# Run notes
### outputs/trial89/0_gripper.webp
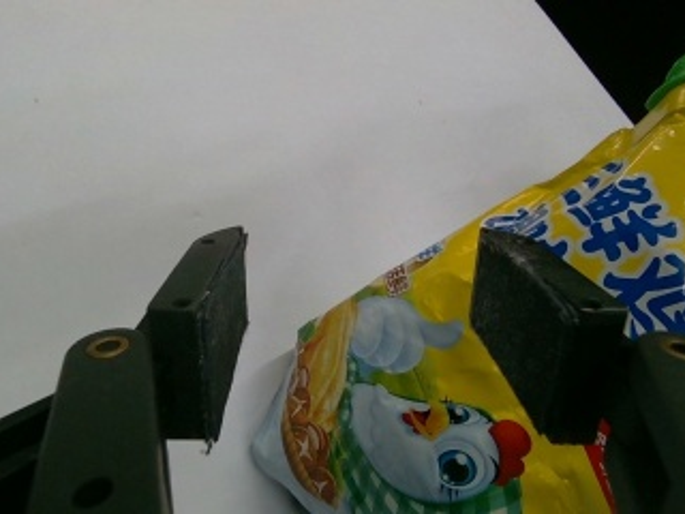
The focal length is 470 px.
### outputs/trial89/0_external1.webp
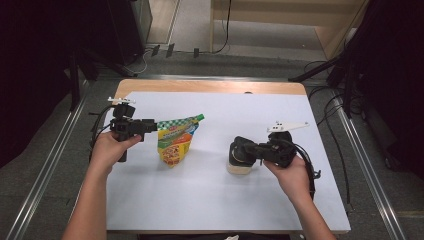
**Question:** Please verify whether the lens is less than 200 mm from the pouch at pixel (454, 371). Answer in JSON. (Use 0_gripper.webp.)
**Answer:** {"answer": true}

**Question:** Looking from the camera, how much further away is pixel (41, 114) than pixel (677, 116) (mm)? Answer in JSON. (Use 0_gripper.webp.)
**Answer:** {"answer_mm": 65}

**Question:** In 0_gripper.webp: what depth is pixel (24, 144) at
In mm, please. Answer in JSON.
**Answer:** {"answer_mm": 191}

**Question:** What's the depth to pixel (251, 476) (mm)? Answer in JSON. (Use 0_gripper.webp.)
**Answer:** {"answer_mm": 181}

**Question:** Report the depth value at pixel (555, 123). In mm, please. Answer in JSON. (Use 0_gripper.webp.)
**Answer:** {"answer_mm": 442}

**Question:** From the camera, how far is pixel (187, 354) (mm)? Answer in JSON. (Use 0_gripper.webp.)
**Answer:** {"answer_mm": 71}

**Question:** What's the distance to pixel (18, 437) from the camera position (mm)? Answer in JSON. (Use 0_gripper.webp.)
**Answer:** {"answer_mm": 60}

